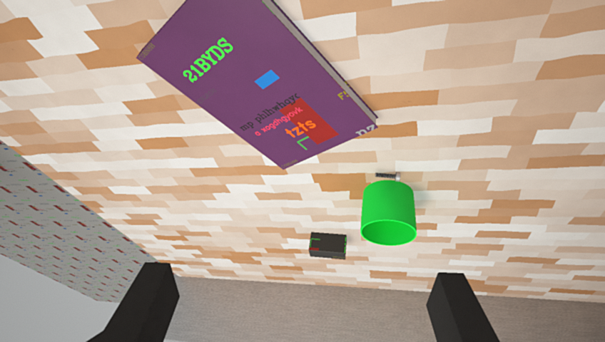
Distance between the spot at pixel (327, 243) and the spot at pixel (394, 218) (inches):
7.2
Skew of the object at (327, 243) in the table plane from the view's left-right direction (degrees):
7
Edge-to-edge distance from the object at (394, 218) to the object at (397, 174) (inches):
0.4
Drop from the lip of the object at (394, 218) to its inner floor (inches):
2.0
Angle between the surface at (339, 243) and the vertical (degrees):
0
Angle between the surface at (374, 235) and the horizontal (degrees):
90
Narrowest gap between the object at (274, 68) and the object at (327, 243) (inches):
7.3
